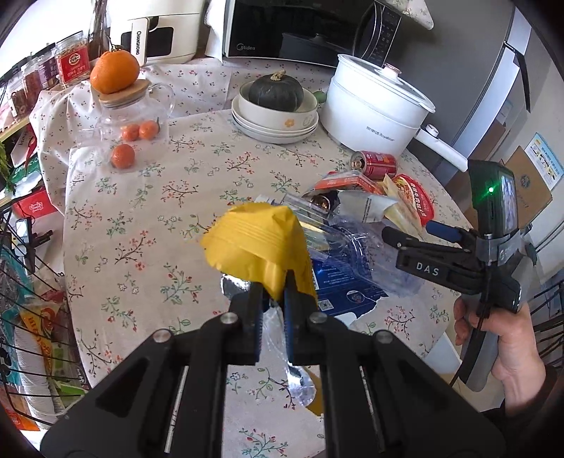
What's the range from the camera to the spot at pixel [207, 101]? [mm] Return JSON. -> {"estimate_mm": 446}
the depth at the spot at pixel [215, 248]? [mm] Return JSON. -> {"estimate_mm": 117}
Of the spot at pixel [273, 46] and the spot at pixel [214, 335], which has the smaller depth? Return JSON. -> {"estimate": "spot at pixel [214, 335]"}
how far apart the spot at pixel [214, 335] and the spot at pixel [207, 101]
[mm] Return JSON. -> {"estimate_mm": 519}
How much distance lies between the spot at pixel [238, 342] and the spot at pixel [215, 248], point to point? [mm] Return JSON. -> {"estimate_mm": 59}
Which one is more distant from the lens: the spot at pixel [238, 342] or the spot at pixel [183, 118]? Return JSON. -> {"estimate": "spot at pixel [183, 118]"}
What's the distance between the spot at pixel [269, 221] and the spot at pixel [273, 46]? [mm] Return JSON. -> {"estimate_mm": 455}
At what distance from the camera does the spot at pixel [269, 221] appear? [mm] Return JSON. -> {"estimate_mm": 116}
